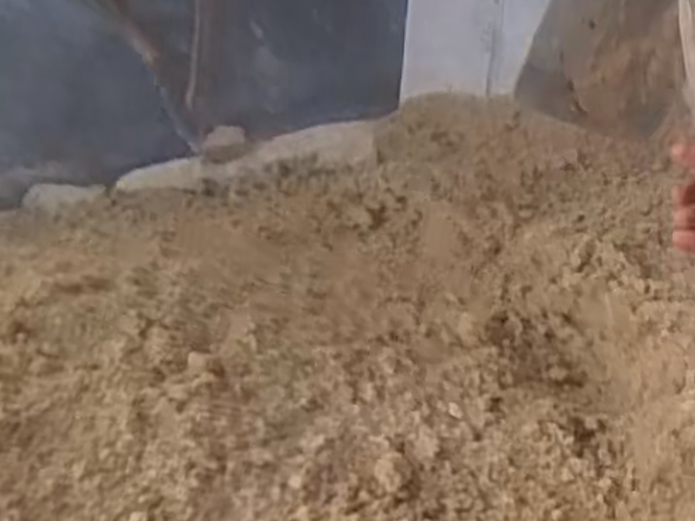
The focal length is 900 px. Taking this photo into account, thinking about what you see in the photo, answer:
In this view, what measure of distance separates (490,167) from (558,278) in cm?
45.7

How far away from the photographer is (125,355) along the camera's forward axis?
1255 mm

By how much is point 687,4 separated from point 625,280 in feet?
2.427

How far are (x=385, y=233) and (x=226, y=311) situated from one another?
409 millimetres

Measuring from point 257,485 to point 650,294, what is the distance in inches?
24.30

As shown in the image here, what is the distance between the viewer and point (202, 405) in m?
1.200

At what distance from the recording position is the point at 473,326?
1.408 m

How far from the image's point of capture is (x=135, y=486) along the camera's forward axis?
44.79 inches

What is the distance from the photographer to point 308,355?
129.8cm

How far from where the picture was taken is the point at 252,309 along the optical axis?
4.536ft

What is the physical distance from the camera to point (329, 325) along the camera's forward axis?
4.573 feet

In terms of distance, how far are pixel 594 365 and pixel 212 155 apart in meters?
1.095

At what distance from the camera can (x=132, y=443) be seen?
1167 millimetres

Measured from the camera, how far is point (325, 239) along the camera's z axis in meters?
1.676

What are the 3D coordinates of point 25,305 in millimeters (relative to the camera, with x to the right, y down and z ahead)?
(-384, 51, 1309)

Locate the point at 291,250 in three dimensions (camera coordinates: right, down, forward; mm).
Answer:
(-81, -20, 1626)

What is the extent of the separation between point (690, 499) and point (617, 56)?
2.022ft

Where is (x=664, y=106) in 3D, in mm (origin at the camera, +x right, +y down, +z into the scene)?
(331, -162, 896)
